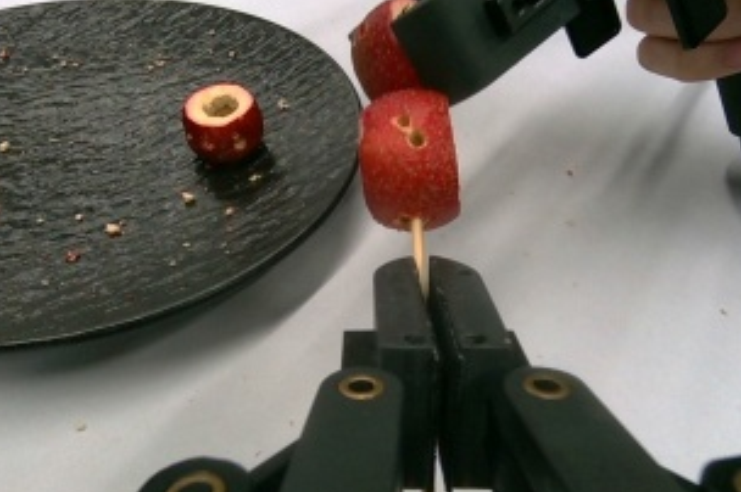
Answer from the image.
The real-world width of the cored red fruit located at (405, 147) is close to 1.7 cm.
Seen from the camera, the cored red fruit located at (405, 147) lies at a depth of 9.2 cm.
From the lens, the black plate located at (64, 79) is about 23.4 cm away.
